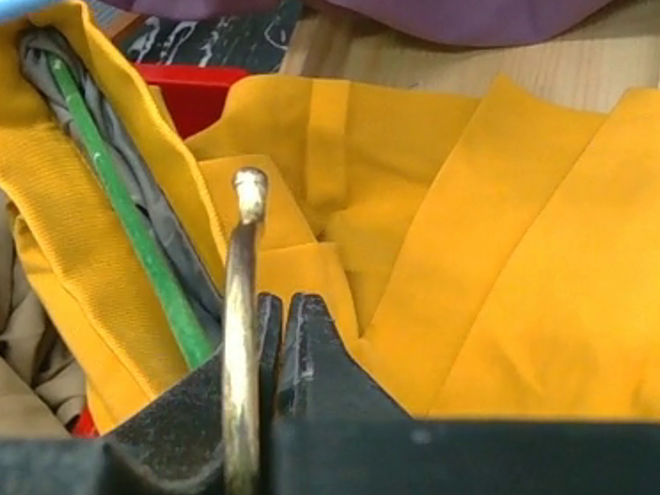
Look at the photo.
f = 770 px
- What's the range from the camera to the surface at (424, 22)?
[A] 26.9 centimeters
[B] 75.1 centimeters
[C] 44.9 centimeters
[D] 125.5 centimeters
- [C] 44.9 centimeters
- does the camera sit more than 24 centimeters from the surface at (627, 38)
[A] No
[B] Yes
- [B] Yes
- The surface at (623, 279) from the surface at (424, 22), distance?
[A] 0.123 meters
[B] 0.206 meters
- [B] 0.206 meters
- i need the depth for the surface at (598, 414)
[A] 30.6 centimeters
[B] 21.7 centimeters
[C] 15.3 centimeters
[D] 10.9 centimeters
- [A] 30.6 centimeters
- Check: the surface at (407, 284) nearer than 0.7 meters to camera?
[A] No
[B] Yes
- [B] Yes
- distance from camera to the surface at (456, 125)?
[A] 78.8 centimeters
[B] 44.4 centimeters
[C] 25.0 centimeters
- [B] 44.4 centimeters
